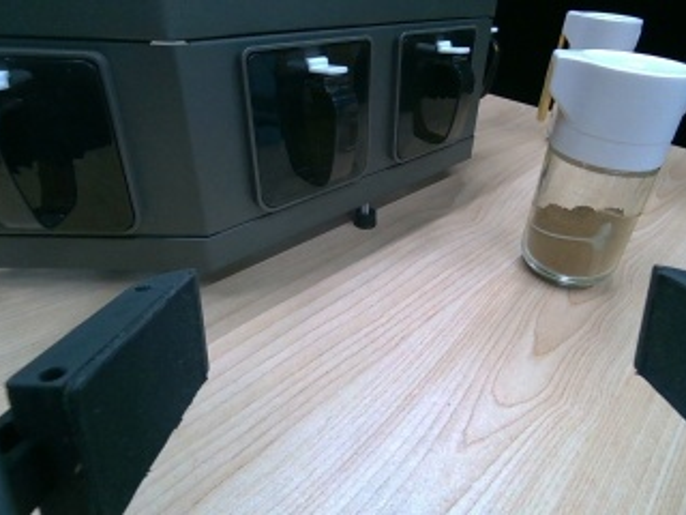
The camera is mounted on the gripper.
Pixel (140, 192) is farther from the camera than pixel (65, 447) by 16.9 cm.
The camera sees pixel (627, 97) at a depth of 20.9 cm.
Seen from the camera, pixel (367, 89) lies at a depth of 27.2 cm.
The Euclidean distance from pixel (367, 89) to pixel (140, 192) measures 13.7 cm.
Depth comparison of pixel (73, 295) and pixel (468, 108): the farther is pixel (468, 108).
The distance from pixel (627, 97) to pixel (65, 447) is 24.5 cm.
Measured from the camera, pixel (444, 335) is 23.8 cm away.
